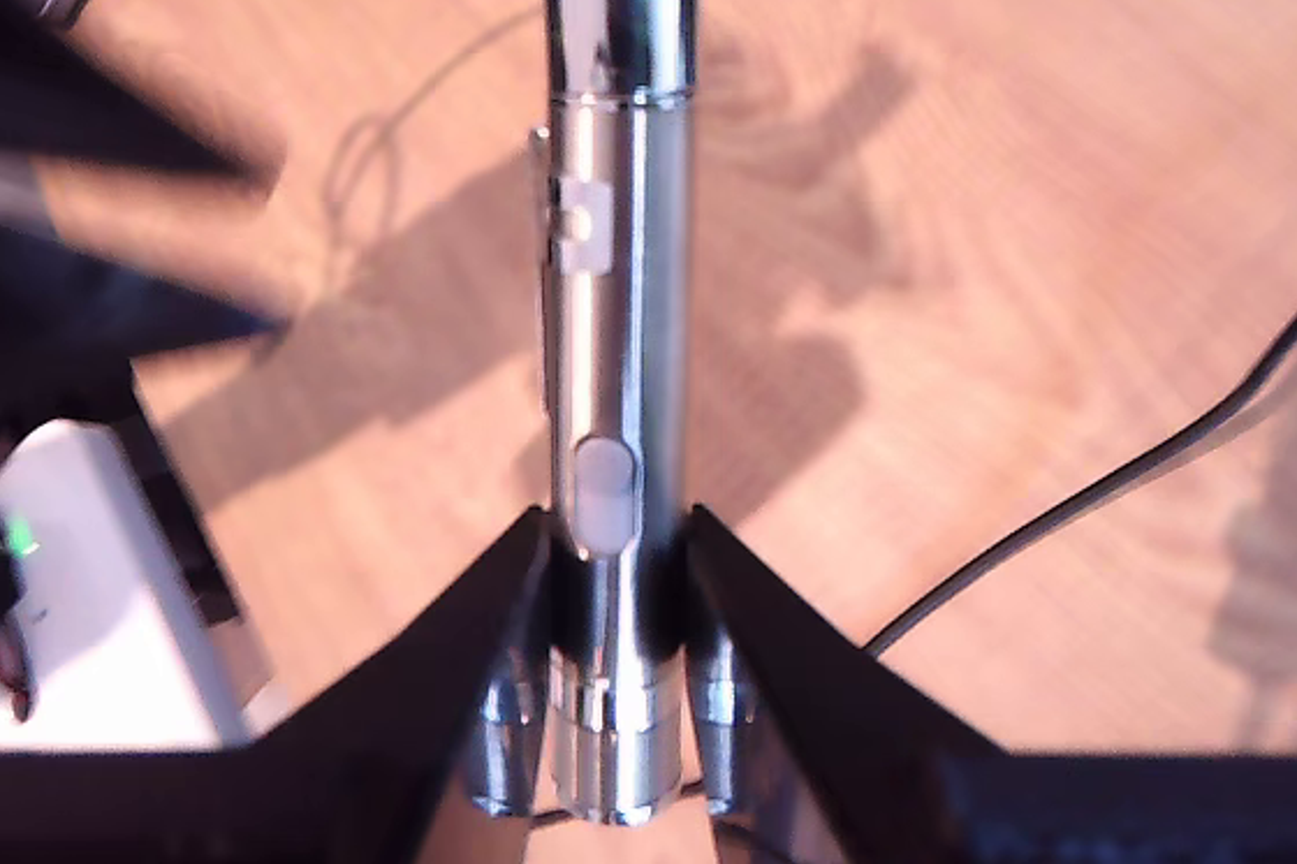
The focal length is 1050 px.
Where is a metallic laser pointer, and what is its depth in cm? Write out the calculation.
Location: (612, 149)
Edge pixels: (546, 344), (685, 347)
Apparent size = sqrt((685 - 546)^2 + (347 - 344)^2) = 139 px
True size ≈ 1.5 cm
Distance from the camera = focal length * true size / apparent size = 1050 * 1.5 / 139 = 11.3 cm
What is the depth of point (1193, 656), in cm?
26.4
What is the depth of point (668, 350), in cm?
11.3
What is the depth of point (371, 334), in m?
0.421
